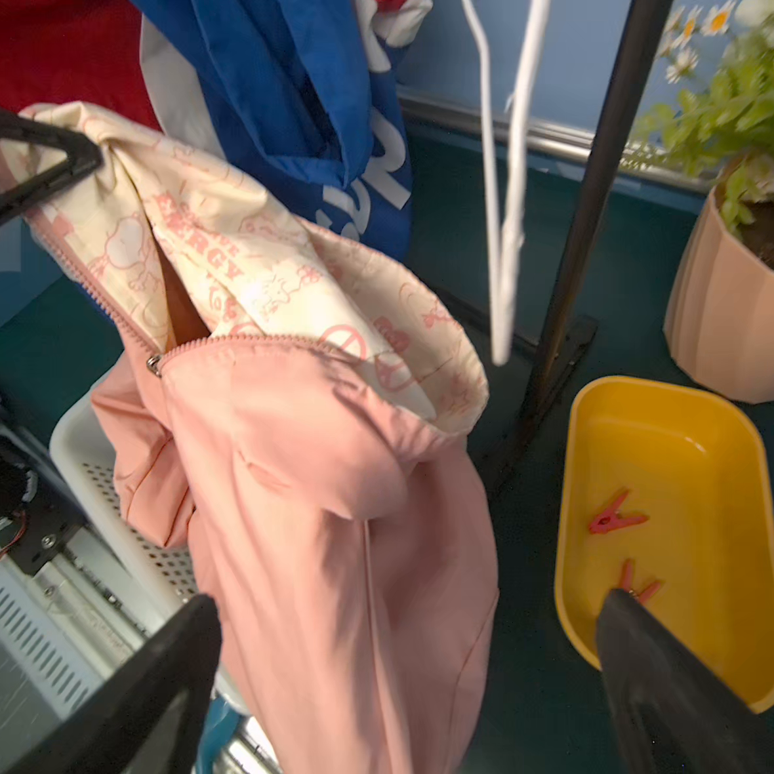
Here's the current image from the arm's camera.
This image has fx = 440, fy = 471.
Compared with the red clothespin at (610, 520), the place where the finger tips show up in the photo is lower.
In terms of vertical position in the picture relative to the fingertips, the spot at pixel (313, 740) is further down.
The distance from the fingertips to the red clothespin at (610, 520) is 0.410 metres.
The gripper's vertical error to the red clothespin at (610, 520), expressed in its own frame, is 0.229 metres down.
